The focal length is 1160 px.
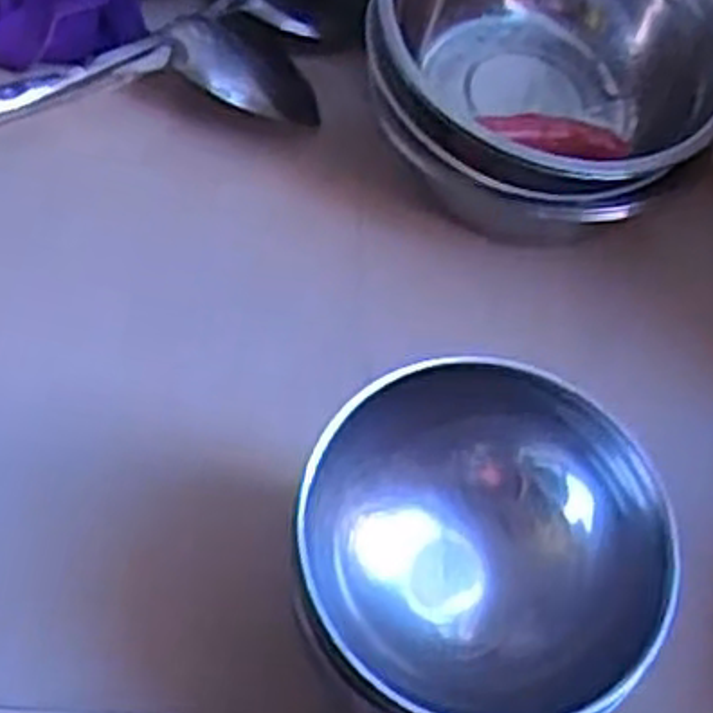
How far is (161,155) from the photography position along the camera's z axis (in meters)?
0.652

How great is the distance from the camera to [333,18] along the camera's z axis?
757 millimetres

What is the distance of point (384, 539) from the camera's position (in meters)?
0.450

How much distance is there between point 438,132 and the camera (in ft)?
1.902

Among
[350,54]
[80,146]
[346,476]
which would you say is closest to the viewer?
[346,476]

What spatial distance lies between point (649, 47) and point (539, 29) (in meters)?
0.071

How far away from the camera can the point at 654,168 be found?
58.1 centimetres

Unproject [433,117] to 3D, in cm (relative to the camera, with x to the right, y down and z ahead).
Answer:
(3.7, -11.7, 57.3)

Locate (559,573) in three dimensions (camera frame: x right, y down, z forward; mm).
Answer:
(75, 80, 431)

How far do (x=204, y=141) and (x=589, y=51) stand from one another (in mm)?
224

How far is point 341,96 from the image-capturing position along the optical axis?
0.741 meters

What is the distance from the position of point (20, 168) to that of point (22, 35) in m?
0.118

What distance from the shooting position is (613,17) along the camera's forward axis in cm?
64.4

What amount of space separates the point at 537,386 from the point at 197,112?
325mm

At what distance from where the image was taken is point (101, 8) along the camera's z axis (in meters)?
0.733

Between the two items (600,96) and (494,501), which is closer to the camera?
(494,501)

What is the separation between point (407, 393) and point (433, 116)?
18.5cm

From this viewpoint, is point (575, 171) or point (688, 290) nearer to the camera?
point (575, 171)

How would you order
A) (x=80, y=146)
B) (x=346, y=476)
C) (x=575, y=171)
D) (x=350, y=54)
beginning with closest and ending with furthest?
1. (x=346, y=476)
2. (x=575, y=171)
3. (x=80, y=146)
4. (x=350, y=54)

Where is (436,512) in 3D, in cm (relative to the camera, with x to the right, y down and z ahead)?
(3.1, 6.1, 45.3)

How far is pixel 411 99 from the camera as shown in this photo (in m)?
0.576

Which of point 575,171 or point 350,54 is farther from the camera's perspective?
point 350,54

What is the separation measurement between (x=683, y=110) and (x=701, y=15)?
48 mm
